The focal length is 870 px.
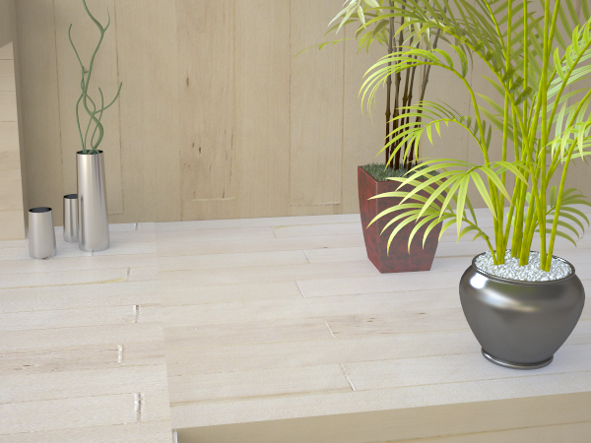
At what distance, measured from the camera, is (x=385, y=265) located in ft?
7.82

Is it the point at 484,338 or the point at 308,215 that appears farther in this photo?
the point at 308,215

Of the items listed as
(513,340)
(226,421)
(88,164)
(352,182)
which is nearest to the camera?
(226,421)

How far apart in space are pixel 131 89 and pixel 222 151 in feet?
1.15

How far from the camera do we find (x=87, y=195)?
2517mm

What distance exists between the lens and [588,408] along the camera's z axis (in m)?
1.74

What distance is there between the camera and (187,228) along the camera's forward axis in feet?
9.18

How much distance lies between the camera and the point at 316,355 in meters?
1.88

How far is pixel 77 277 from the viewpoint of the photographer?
7.73 feet

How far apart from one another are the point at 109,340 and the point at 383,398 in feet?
2.11

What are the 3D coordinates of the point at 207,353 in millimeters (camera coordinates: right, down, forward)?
(-188, 283, 1893)

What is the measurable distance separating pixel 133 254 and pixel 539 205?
1.26 m

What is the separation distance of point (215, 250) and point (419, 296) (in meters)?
0.67

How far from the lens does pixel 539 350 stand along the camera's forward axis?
1.77 metres

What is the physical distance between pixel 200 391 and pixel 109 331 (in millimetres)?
376

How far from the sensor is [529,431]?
1728 mm

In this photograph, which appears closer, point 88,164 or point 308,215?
point 88,164

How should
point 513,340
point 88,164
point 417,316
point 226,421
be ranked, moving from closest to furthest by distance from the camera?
1. point 226,421
2. point 513,340
3. point 417,316
4. point 88,164

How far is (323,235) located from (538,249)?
25.7 inches

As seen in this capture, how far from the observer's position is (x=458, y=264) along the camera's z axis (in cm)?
247

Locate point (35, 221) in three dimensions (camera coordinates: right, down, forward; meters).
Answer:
(-0.73, 0.00, 2.47)

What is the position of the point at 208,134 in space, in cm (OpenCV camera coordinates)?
(-28, -28, 282)
